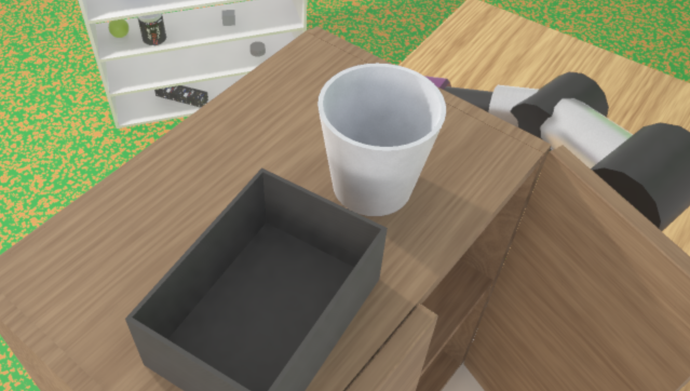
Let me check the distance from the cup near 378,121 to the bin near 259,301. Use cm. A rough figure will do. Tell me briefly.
Somewhere around 16 centimetres.

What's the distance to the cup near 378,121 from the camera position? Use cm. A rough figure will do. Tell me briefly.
48 centimetres from the camera.

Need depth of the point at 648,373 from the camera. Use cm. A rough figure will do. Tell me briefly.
Approximately 53 centimetres.

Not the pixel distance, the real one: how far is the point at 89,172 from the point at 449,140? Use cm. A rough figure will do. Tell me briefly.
Roughly 181 centimetres in a straight line.

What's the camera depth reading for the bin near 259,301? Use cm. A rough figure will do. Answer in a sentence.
That's 42 centimetres.

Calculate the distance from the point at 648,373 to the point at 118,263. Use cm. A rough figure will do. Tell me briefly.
About 40 centimetres, straight-line.

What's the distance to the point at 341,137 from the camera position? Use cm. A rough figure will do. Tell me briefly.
Somewhere near 41 centimetres.

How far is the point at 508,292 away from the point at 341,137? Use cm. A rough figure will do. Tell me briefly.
Approximately 31 centimetres.

